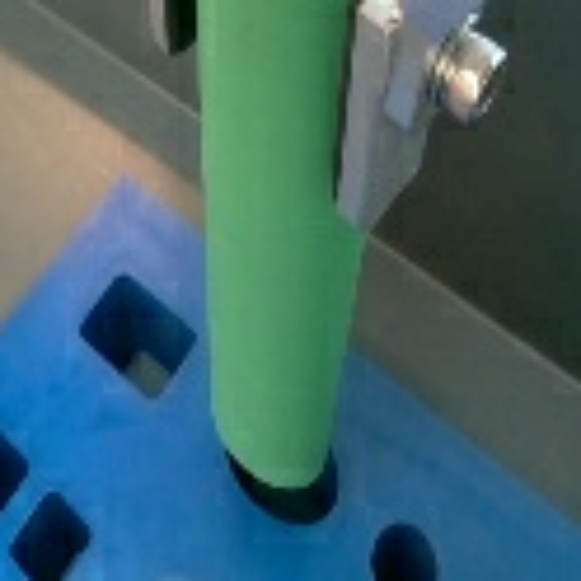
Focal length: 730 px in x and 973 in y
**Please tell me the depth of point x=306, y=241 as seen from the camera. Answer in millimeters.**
153 millimeters

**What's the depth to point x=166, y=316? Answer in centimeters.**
30.7 centimeters

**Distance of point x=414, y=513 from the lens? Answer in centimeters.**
26.6 centimeters

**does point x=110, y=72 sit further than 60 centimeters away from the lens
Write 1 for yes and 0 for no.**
0

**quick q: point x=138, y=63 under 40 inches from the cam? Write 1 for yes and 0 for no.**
1

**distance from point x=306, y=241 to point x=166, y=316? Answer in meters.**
0.164 meters

